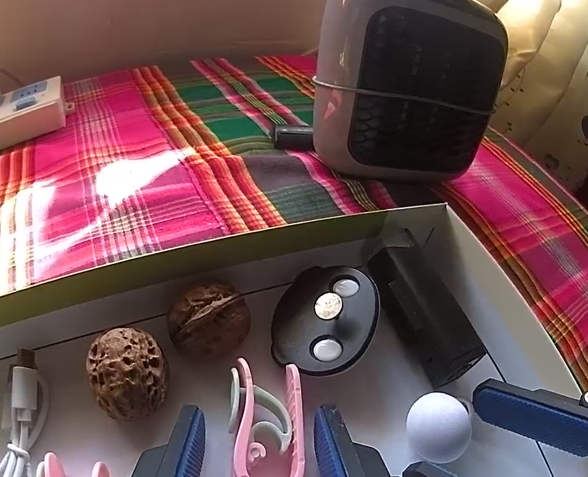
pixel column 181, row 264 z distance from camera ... 12.9 centimeters
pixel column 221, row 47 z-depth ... 41.6 centimeters
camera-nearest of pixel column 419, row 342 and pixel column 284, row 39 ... pixel column 419, row 342
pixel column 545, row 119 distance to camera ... 54.9 centimeters
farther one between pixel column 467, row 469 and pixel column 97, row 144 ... pixel column 97, row 144
